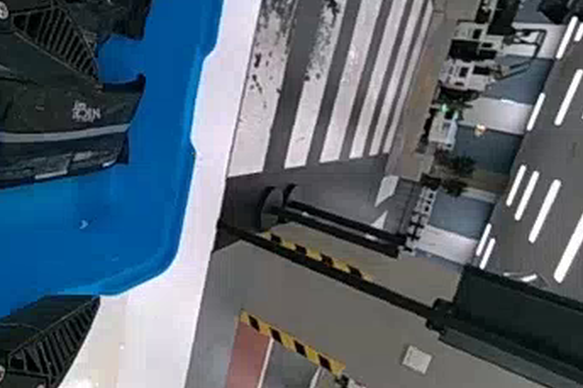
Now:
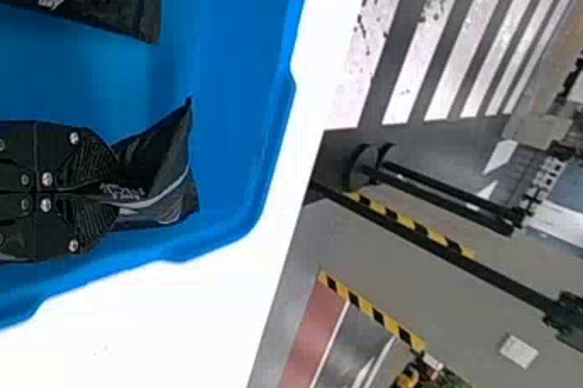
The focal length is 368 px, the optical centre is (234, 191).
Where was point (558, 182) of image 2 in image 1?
[433, 208]
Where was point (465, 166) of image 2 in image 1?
[358, 201]
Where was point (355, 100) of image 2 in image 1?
[258, 148]
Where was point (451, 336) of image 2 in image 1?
[364, 356]
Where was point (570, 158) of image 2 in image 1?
[438, 187]
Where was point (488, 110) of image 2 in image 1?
[371, 151]
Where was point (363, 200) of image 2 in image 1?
[274, 239]
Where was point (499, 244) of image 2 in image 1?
[392, 267]
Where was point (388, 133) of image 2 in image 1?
[290, 175]
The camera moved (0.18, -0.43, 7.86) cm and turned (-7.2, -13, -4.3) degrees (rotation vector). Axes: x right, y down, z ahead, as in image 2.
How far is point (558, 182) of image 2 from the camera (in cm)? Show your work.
Match in image 1: (433, 208)
Lens distortion: small
Without the rotation = (433, 208) rotated by (7.2, 13, 4.3) degrees = (558, 181)
Disparity in y = 181 - 182 = -1 px, too small to triangulate
Depth by eye ≈ 1023.1 cm
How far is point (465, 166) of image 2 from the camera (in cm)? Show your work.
Match in image 1: (358, 201)
Lens distortion: small
Without the rotation = (358, 201) rotated by (7.2, 13, 4.3) degrees = (462, 167)
Disparity in x = 462 - 465 = -3 px, too small to triangulate
Depth by eye ≈ 462.5 cm
